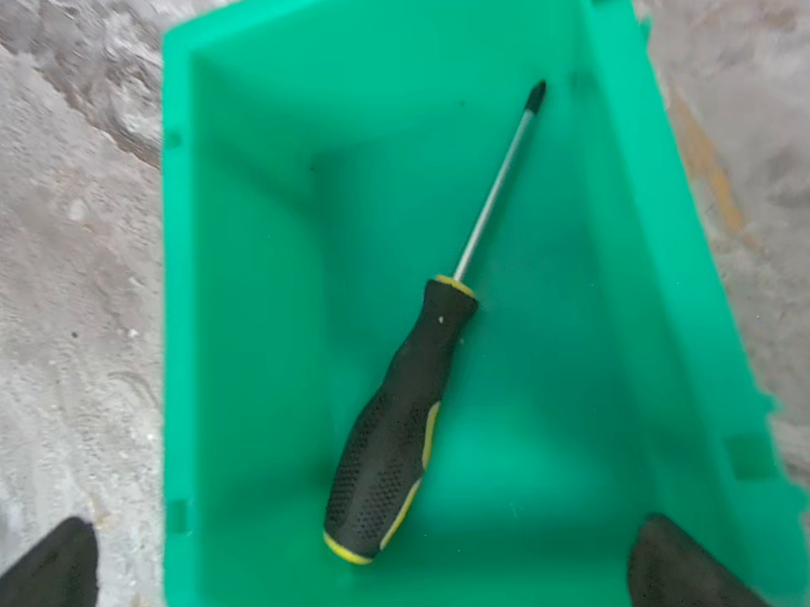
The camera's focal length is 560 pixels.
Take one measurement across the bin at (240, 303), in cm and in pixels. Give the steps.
Physical span: about 12.7 cm
Opposite edges: (162, 451), (715, 269)
Apparent span = sqrt((715 - 162)^2 + (451 - 269)^2) = 582 px
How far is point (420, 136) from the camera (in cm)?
21.2
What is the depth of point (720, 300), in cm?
10.4
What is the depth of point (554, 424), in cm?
17.4
